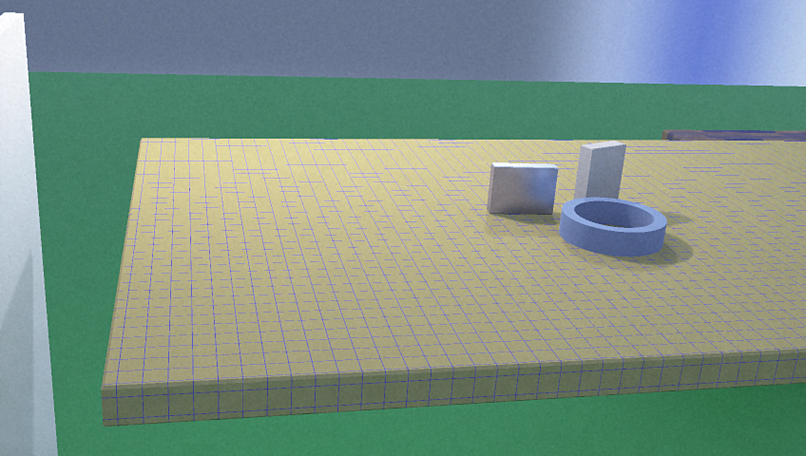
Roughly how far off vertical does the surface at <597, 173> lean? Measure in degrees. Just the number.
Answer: 0
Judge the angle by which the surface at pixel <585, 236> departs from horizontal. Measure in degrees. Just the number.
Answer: 90
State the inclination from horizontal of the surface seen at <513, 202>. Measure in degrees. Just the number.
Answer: 90
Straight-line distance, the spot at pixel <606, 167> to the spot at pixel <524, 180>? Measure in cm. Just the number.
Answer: 9
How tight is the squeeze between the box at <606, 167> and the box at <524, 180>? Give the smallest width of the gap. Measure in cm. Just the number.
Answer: 3
